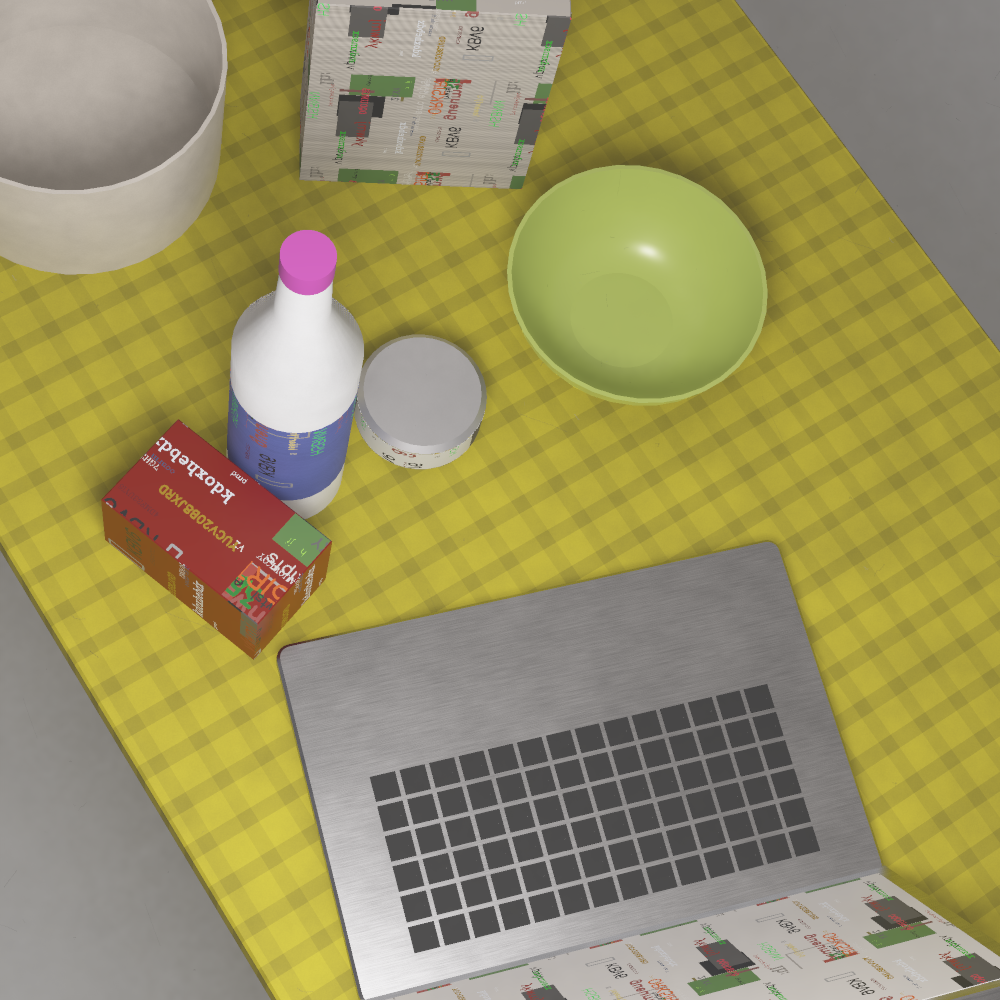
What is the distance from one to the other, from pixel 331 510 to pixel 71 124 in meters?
0.33

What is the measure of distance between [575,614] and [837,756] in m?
0.19

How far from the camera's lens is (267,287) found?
146.9 centimetres

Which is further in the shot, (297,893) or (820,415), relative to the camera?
(820,415)

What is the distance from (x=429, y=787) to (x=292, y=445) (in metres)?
0.23

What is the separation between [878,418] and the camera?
58.87 inches

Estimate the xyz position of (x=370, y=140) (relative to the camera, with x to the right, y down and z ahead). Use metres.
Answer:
(-0.086, -0.239, 1.454)

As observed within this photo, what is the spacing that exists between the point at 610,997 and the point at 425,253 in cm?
53.1

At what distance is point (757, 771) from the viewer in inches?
54.32

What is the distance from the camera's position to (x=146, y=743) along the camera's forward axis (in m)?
1.35

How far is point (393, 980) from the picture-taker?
1304 mm

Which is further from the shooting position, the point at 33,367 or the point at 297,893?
the point at 33,367

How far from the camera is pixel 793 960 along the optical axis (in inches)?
49.02

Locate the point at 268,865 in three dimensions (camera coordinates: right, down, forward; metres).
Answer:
(-0.141, 0.223, 1.330)

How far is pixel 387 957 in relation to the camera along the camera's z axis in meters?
1.31

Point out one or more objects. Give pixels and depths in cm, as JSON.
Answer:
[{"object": "bowl", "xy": [636, 285], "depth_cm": 150.3}, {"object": "box", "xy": [427, 89], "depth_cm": 139.6}]

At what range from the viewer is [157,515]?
1.32 metres
